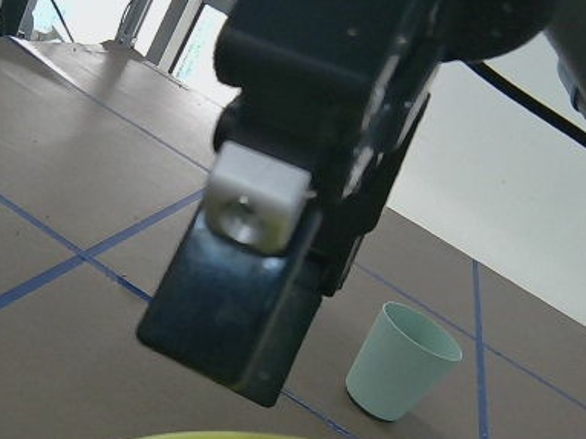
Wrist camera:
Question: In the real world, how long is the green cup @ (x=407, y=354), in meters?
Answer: It's about 0.103 meters long.

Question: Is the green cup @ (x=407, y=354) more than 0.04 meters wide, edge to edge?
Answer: Yes.

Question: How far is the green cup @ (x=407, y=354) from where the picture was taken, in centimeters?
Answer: The depth is 59.8 centimeters.

